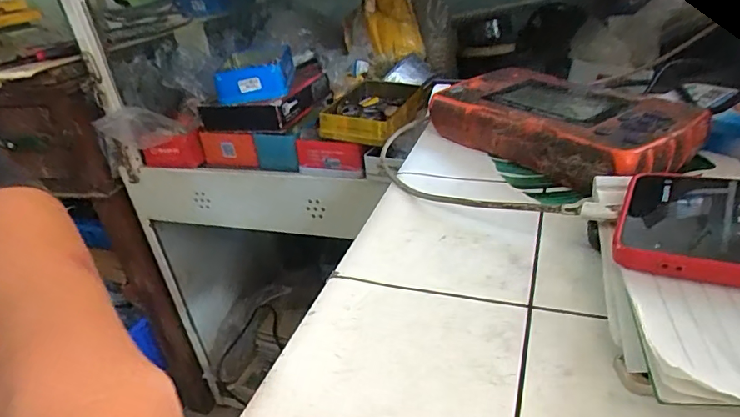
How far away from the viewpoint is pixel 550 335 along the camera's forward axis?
21.8cm

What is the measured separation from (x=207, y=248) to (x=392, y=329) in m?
0.887

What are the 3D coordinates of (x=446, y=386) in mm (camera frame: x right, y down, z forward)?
(31, 72, 200)

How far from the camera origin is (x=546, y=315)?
0.229 metres

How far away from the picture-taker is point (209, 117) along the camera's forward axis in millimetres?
761

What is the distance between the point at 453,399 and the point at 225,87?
0.621m

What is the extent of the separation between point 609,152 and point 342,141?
42.0 centimetres

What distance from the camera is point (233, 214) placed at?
782 mm

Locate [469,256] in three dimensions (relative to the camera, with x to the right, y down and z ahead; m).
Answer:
(0.055, 0.026, 0.271)

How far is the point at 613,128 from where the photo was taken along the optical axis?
0.309 meters

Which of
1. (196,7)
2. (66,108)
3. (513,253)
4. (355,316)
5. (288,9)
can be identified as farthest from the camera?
(288,9)

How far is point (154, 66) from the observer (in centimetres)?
84.7

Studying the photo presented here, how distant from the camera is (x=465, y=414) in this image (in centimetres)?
18.8

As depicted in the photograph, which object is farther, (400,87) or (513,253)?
(400,87)

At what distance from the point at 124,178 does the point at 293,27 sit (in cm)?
47.6

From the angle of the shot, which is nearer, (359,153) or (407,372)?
(407,372)

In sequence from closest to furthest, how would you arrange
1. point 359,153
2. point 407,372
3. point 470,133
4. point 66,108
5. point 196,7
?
point 407,372 → point 470,133 → point 359,153 → point 66,108 → point 196,7

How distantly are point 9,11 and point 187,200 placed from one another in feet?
1.305

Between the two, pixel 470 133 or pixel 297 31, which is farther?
pixel 297 31

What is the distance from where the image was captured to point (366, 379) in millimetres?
208

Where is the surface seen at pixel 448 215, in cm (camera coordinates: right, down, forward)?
(4.9, 0.4, 30.7)

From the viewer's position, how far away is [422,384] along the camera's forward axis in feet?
0.664

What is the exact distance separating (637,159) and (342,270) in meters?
0.179
